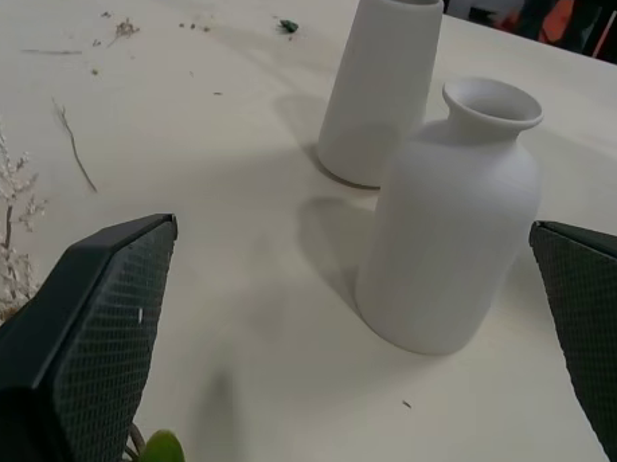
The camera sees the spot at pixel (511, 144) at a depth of 23.2 cm.
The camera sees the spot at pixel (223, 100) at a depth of 48.8 cm.
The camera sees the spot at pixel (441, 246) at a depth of 24.6 cm.
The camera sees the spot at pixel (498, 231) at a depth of 23.4 cm.
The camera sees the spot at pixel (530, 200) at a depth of 23.4 cm.
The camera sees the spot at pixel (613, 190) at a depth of 46.1 cm.
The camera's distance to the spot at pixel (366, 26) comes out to 34.0 cm.
